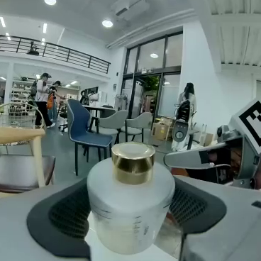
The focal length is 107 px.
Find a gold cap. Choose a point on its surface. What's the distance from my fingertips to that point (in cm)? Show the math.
Where the fingertips would meet: pixel (138, 176), depth ≈ 11.0 cm
Gold cap: pixel (133, 161), depth ≈ 5.7 cm
Ahead = object depth - fingertip depth = 5.7 - 11.0 = -5.3 cm
Right of the fingertips ≈ -0.7 cm
Down from the fingertips ≈ -3.4 cm
Distance = √(ahead² + right² + down²) = √((-5.3)² + (-0.7)² + (-3.4)²) = 6.3 cm
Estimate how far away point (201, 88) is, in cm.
294.8
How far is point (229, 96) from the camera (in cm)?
244.8
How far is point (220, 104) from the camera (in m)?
2.626
